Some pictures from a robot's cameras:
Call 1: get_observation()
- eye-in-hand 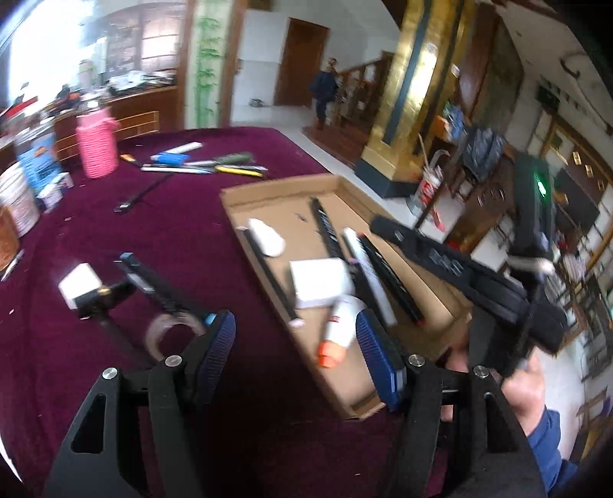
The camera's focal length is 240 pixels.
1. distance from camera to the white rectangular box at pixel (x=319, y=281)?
22.8 centimetres.
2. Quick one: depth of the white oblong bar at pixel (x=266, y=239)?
26.5 centimetres.
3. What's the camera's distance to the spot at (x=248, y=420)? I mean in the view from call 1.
15.2 centimetres.
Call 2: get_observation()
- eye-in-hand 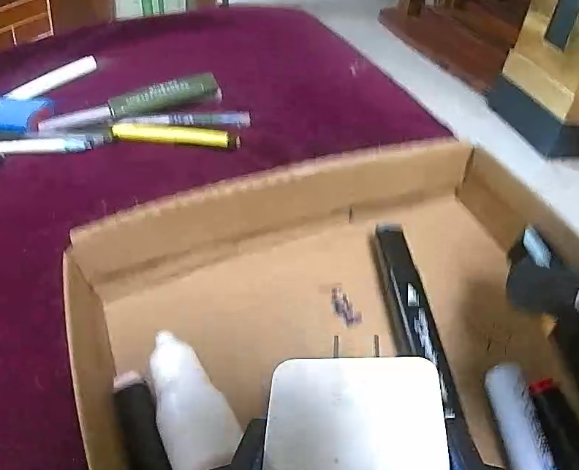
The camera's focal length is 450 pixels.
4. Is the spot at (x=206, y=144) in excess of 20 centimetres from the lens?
Yes.
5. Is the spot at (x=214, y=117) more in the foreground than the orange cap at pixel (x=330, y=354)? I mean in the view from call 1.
No.
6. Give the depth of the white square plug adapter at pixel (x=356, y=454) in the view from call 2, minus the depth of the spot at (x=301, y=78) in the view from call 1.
-386.3 centimetres.
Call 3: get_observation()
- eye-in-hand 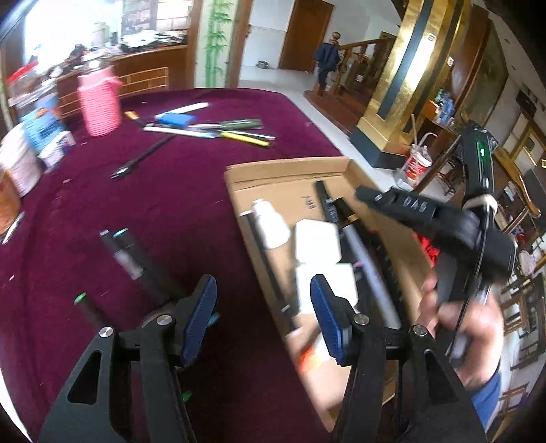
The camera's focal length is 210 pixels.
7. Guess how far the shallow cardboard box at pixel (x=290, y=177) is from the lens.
30.0 centimetres.
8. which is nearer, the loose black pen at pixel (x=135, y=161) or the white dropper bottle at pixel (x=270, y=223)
The white dropper bottle.
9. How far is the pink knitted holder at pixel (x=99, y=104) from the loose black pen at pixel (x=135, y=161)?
17.0 centimetres.
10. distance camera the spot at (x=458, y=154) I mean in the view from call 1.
60.0 centimetres.
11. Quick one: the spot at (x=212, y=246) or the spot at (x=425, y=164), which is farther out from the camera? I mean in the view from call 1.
The spot at (x=425, y=164).
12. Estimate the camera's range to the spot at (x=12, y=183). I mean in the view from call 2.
25.9 centimetres.
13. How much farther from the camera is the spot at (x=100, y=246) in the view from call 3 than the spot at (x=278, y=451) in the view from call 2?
9.9 centimetres.
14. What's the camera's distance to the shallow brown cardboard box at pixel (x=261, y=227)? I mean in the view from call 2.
20.3 centimetres.
